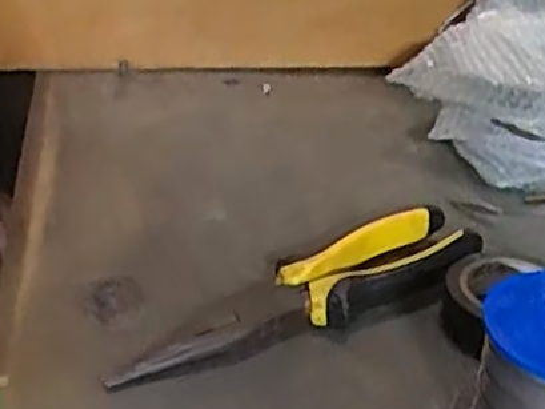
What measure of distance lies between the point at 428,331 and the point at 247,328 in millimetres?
85

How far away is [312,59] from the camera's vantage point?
2.246ft

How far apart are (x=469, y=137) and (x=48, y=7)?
1.094 ft

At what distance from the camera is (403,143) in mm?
577

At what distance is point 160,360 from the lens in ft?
1.217

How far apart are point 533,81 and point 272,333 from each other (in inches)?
8.95

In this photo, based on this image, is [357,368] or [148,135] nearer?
[357,368]

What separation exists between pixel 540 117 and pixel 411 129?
0.107 meters

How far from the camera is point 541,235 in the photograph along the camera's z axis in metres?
0.494

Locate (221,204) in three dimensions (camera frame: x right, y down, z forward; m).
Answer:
(-0.028, 0.000, 0.489)

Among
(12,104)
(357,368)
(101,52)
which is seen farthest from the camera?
(101,52)

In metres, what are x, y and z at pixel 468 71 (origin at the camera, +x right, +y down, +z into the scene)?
(0.119, -0.081, 0.522)

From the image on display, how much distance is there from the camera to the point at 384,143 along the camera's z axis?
22.49 inches

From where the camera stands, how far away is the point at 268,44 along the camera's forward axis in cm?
66.2

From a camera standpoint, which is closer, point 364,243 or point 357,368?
point 357,368

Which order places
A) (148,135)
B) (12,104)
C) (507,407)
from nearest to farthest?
(507,407) → (148,135) → (12,104)

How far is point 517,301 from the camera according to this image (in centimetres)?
32.4

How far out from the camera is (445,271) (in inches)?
16.67

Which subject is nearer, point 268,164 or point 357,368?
point 357,368

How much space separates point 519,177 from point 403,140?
9.8 centimetres

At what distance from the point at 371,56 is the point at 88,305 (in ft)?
1.217

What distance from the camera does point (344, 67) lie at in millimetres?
696

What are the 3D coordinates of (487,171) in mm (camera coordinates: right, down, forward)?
(131, -20, 527)
